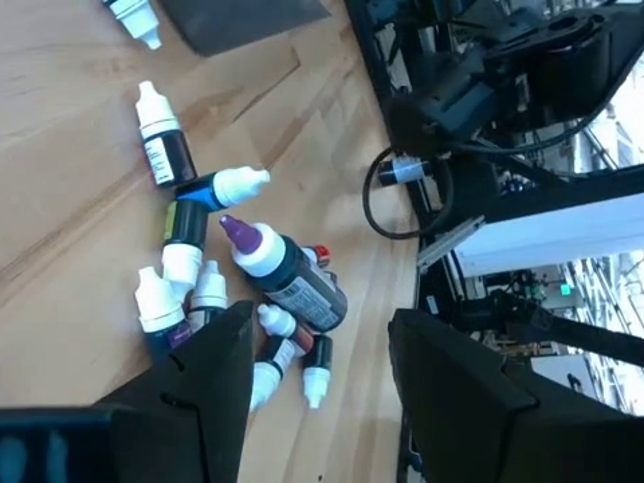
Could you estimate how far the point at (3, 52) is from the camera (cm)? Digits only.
11.9
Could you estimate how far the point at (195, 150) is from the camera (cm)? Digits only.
19.5
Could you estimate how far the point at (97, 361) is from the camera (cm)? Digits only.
13.0
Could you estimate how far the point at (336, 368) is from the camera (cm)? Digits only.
28.2
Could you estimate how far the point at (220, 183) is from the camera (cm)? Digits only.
16.8
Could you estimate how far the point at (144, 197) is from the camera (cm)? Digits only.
15.9
